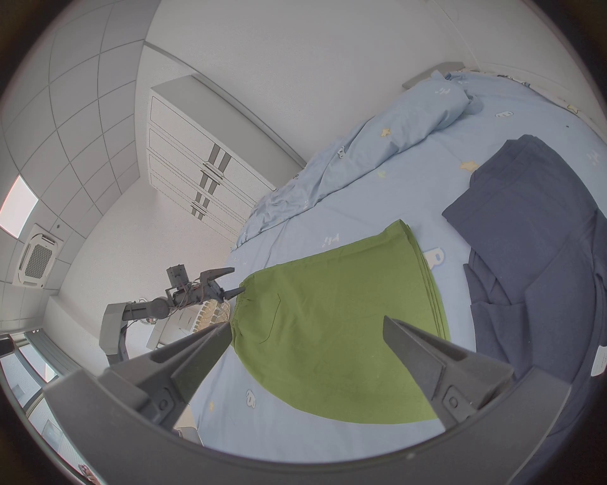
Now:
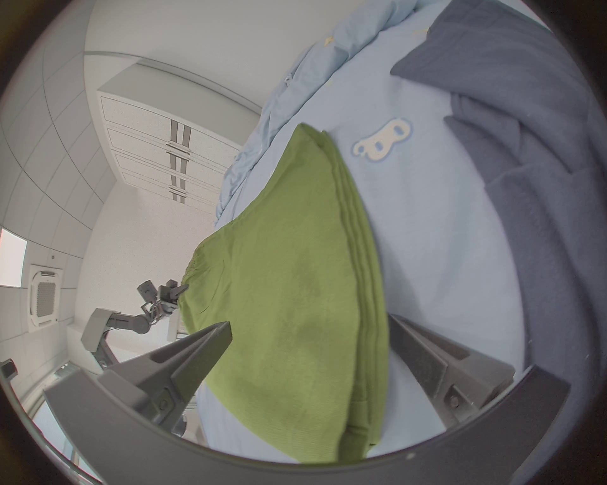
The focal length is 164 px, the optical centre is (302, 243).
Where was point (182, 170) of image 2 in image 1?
[210, 191]
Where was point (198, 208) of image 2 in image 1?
[213, 229]
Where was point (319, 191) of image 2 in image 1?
[388, 283]
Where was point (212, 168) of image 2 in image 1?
[239, 197]
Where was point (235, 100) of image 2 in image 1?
[274, 140]
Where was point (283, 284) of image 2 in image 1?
[360, 336]
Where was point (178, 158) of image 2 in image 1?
[210, 179]
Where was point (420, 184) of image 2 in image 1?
[444, 296]
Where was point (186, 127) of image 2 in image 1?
[226, 154]
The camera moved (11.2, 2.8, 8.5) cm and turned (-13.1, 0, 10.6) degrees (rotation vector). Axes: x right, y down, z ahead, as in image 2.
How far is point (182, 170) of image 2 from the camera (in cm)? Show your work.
Match in image 1: (210, 191)
Lens distortion: too large to triangulate
Estimated depth ≈ 139.1 cm
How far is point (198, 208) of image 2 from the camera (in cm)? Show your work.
Match in image 1: (213, 229)
Lens distortion: too large to triangulate
Estimated depth ≈ 216.2 cm
